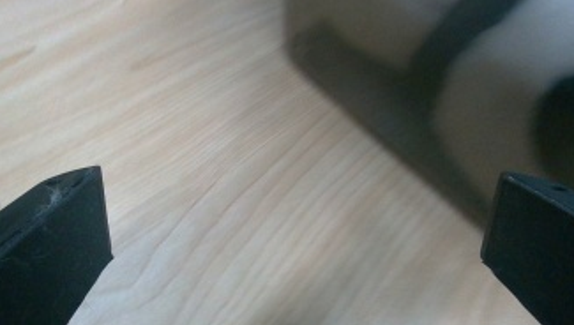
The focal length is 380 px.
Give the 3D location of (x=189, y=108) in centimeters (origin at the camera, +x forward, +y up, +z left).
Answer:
(20.6, 2.9, 5.3)

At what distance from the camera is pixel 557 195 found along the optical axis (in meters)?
0.078

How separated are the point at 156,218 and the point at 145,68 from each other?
0.098 m

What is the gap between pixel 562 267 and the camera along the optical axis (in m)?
0.073

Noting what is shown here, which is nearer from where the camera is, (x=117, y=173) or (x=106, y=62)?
(x=117, y=173)

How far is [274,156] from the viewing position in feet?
0.639

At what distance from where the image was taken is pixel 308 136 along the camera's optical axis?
20.4 centimetres

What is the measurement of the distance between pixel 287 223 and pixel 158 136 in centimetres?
8.0

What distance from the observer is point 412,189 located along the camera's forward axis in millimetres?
192

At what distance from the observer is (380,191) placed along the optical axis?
0.623 ft

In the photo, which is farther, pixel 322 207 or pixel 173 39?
pixel 173 39

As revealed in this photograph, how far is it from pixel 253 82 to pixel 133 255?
0.382 ft

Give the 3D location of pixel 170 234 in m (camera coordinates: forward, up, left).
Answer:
(0.165, -0.032, 0.052)

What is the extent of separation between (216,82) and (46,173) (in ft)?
0.331

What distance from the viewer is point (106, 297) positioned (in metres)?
0.148

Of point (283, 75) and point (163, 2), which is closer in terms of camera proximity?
point (283, 75)

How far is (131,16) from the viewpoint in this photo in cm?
24.4

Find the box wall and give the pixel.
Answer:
[378, 90]
